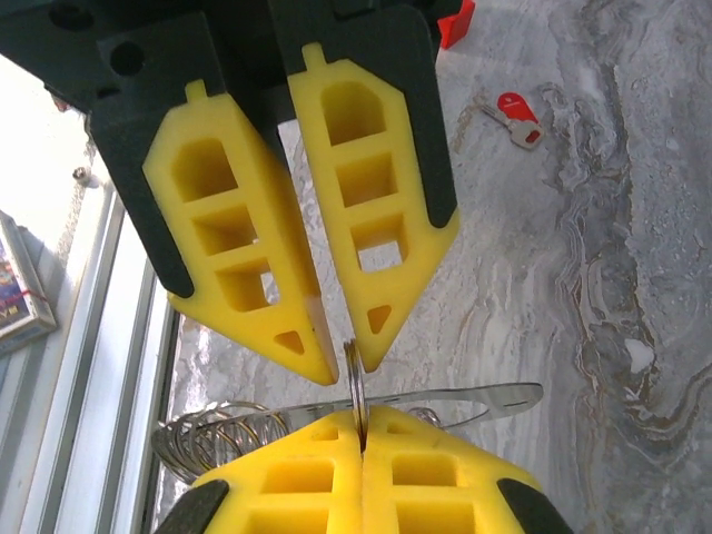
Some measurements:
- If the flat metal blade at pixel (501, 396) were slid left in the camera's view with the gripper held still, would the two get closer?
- Yes.
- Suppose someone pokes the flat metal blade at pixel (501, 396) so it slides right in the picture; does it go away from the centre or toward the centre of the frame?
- Away from the centre.
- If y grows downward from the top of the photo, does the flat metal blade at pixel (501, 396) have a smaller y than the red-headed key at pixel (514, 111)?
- No.
